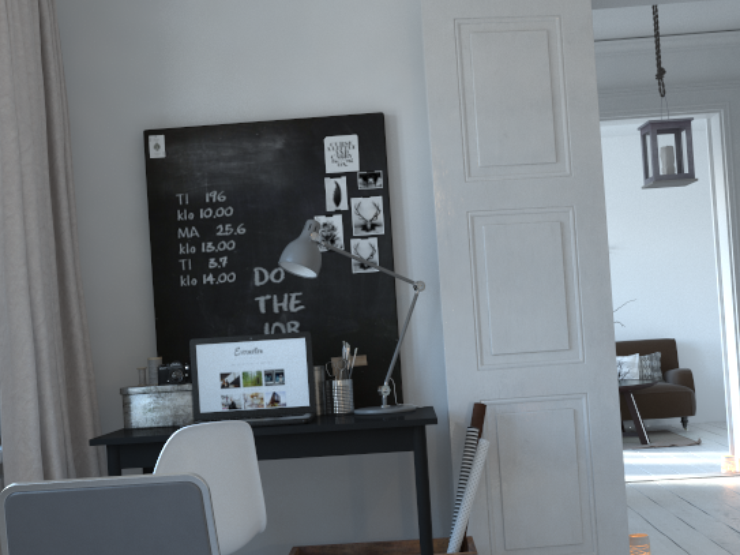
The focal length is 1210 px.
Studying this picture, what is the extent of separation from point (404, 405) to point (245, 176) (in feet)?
3.60

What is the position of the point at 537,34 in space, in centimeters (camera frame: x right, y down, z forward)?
(64, -93, 468)

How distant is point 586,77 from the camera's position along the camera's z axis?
4.70 metres

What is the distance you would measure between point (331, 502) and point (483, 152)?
58.4 inches

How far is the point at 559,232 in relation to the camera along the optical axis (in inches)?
183

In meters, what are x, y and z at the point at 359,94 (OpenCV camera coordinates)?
(-0.04, -0.72, 4.80)

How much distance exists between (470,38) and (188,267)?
4.60 feet

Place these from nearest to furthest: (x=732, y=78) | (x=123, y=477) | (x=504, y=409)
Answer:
(x=123, y=477) → (x=504, y=409) → (x=732, y=78)

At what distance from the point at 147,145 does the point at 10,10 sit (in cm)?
83

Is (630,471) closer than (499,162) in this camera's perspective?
No

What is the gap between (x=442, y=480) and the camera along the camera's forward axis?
4718mm

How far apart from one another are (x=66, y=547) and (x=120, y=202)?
2.60 m

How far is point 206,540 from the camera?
237 centimetres

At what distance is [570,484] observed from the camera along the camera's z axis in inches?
181

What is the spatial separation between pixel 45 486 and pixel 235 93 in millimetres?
2710

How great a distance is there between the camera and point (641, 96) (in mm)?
7751

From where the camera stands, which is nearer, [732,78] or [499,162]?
[499,162]

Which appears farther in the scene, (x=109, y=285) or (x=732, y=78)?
(x=732, y=78)

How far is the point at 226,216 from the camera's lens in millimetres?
4738

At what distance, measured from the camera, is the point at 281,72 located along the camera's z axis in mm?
4815

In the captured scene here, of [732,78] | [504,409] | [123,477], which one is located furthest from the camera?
[732,78]

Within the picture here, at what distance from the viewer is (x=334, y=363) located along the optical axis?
4530 mm

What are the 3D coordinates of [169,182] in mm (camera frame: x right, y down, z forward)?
(-788, -374, 4749)
